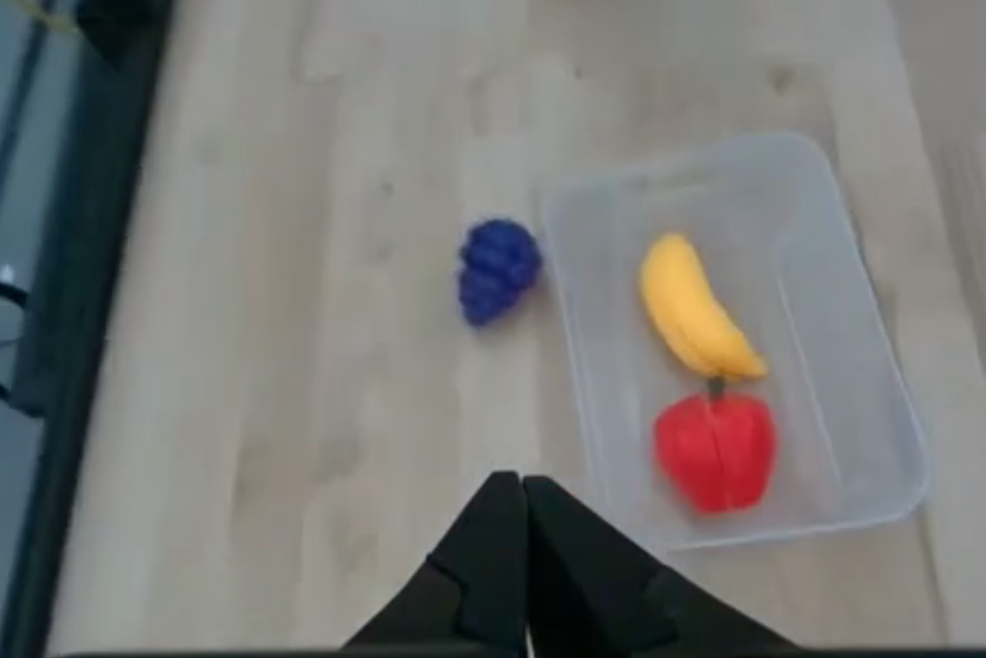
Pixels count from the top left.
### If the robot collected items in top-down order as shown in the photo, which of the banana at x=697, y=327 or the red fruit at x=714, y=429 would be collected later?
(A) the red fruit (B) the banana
A

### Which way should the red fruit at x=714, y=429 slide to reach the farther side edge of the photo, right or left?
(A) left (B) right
A

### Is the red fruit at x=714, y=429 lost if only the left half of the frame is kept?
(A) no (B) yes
B

